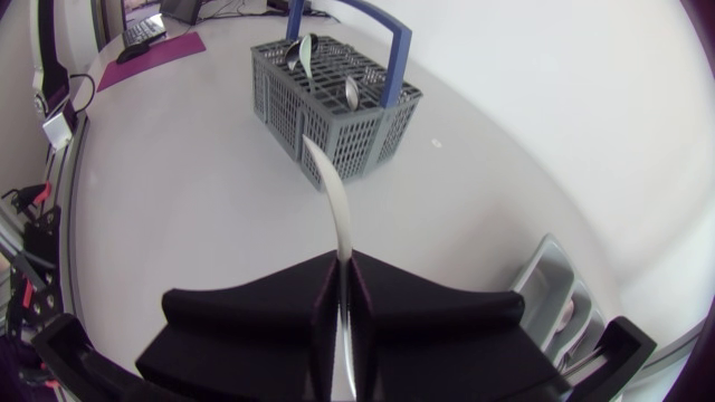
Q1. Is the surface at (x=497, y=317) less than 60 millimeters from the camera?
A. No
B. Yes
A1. B

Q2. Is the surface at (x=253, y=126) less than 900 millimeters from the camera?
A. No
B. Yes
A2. B

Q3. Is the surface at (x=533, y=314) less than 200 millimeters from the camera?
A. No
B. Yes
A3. A

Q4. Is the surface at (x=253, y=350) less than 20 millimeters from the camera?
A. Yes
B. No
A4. B

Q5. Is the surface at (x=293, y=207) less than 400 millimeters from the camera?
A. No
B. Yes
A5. B

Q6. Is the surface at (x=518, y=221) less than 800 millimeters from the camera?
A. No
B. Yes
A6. B

